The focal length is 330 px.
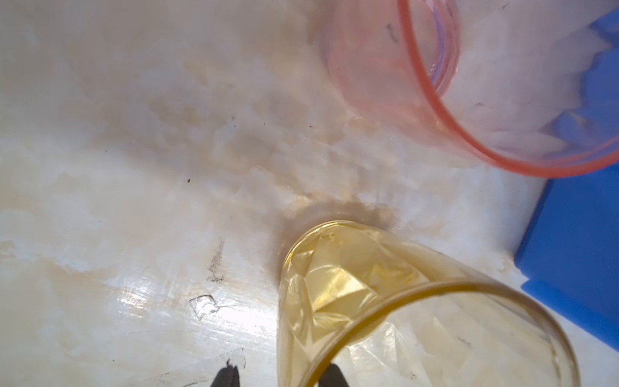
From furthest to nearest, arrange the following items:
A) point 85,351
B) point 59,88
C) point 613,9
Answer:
1. point 613,9
2. point 85,351
3. point 59,88

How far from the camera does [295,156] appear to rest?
0.161m

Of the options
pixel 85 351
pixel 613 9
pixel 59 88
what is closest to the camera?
pixel 59 88

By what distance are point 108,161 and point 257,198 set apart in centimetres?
7.0

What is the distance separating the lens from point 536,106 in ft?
0.604

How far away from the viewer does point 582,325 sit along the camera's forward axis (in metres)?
0.154

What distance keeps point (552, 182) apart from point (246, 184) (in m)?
0.161

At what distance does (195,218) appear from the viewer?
0.508 ft

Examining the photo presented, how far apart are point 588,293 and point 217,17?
0.649ft

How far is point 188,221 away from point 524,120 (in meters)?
0.177

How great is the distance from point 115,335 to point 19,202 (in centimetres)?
7.3

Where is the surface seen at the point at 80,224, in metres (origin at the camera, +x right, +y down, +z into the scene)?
(-0.107, 0.013, 0.143)

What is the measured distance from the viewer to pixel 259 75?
0.492 ft

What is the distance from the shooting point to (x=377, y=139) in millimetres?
168

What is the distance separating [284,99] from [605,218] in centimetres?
15.1

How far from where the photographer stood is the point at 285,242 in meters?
0.167

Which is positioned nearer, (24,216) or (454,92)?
(24,216)

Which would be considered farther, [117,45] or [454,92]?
[454,92]

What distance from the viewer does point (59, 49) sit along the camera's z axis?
0.129m

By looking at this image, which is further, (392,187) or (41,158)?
(392,187)

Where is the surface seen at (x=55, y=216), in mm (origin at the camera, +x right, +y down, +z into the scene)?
(-116, 10, 140)

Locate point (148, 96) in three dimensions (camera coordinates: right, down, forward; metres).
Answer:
(-0.071, -0.040, 0.140)

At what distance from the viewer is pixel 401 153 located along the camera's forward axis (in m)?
0.173
